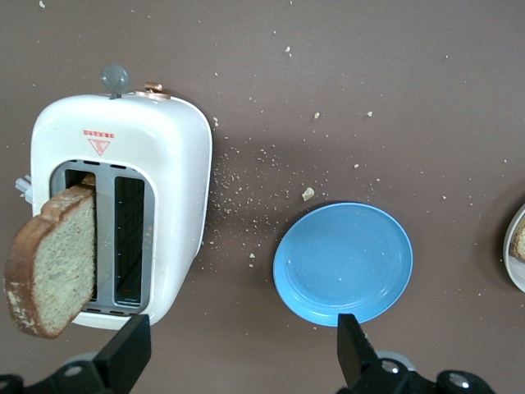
If this photo were flipped top to bottom, which half would the toaster appear in, left or right? Return JSON.
Answer: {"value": "left"}
If the gripper must avoid moving toward the toaster, should it shift right or left in the camera image? Return JSON.
Answer: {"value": "right"}
